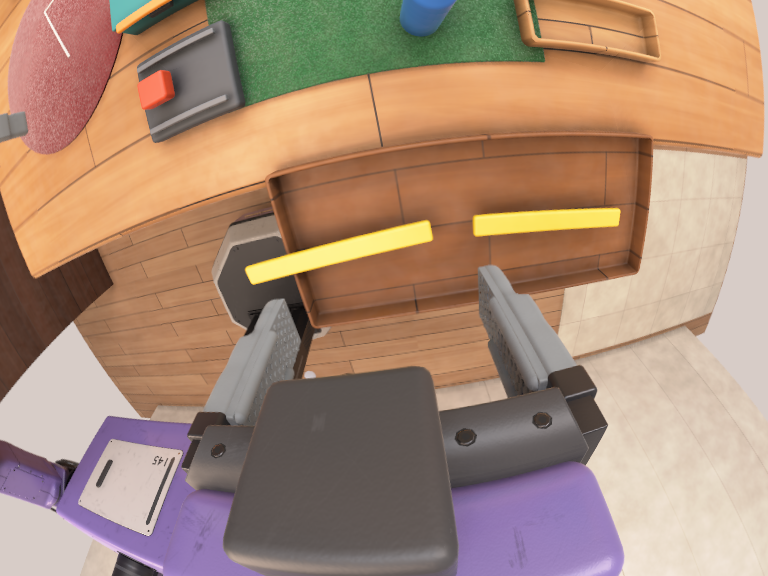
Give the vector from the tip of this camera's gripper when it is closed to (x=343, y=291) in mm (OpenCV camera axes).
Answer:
(-57, -4, 291)

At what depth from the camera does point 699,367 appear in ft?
3.88

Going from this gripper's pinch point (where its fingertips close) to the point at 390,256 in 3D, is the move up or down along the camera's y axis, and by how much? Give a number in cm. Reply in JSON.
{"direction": "up", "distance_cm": 5.1}

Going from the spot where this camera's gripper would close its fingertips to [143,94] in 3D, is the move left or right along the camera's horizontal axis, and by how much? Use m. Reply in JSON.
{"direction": "left", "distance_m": 0.279}

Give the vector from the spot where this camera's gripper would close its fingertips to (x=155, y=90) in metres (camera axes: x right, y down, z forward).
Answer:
(-0.260, -0.234, 0.092)

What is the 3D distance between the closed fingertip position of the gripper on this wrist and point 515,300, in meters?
0.07

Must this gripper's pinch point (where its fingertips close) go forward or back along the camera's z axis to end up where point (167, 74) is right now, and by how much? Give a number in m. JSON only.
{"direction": "forward", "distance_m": 0.094}

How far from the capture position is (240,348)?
4.79 inches

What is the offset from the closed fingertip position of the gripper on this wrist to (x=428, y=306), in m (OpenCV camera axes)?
(0.061, 0.016, 0.277)

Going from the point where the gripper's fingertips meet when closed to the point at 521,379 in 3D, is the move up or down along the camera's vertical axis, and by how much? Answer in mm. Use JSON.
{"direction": "down", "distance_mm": 22}

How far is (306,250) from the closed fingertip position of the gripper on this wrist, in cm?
24.4

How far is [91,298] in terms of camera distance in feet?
3.68

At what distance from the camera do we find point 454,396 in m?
1.55

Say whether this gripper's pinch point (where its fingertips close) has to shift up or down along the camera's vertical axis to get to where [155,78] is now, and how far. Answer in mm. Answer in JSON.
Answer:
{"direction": "up", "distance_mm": 247}

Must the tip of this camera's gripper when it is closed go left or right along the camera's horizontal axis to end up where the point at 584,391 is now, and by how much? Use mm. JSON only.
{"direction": "right", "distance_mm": 55}

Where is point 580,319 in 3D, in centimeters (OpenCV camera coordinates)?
(99.5, 15.9, 140.9)

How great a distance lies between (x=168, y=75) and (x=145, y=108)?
0.155 ft

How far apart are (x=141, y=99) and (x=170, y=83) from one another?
0.04 metres

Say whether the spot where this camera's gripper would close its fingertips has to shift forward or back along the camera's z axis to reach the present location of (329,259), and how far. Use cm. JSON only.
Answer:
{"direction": "forward", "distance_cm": 22.2}

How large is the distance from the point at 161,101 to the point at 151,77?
34 mm
